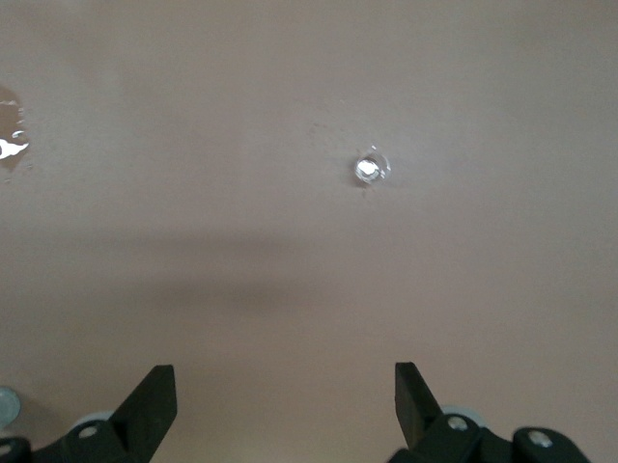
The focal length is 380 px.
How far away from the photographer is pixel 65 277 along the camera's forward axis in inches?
25.23

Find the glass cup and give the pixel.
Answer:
(368, 169)

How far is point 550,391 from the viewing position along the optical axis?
2.173 feet

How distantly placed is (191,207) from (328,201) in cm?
23.0

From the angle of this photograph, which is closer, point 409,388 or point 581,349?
point 409,388

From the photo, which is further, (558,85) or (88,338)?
(88,338)

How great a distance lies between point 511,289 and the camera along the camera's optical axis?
0.641 meters

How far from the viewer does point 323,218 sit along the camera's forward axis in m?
0.629

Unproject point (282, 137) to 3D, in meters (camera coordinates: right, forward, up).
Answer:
(-0.047, 0.612, 0.157)

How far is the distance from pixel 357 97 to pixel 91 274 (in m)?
0.541

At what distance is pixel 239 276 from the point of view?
25.22 inches

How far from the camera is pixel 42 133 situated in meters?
0.611

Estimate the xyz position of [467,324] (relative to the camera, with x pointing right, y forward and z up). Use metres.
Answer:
(0.273, 0.649, -0.160)

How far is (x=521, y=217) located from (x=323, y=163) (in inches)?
13.62

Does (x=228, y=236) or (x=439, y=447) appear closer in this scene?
(x=439, y=447)

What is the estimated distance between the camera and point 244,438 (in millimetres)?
677

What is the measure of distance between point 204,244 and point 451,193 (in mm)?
424

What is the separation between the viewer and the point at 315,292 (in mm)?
644
